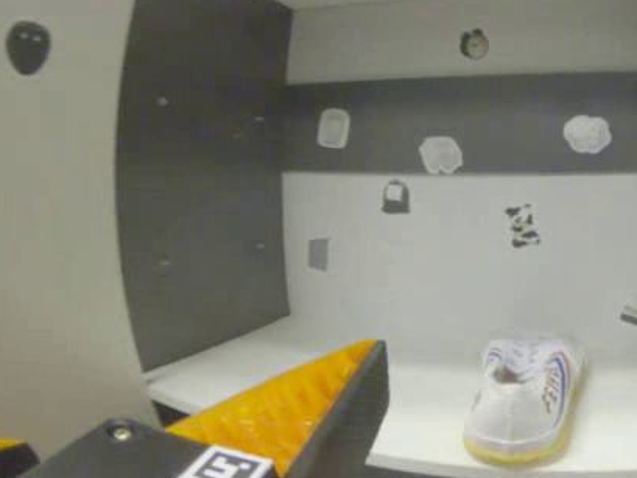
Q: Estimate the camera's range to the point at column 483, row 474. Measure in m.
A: 0.288 metres
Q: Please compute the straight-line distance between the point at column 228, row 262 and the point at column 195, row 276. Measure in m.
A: 0.059 metres
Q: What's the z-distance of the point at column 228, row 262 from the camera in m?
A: 0.557 metres
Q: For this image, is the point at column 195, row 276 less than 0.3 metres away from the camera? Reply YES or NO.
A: NO
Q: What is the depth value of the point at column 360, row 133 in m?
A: 0.585 metres
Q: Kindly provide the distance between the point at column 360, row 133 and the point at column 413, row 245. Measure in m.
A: 0.164 metres
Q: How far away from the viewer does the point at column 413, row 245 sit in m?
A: 0.571 metres
